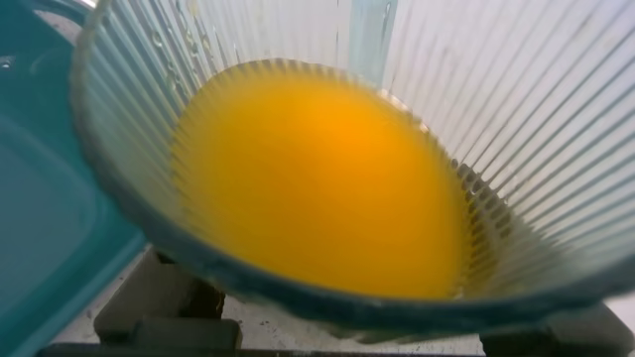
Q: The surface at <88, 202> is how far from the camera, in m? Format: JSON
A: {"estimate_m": 0.191}
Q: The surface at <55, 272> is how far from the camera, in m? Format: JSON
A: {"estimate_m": 0.166}
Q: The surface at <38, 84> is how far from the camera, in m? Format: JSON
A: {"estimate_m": 0.178}
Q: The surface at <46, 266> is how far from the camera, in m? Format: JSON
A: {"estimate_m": 0.166}
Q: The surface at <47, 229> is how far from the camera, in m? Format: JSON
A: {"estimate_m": 0.175}
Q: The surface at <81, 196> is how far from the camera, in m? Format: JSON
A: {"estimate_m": 0.191}
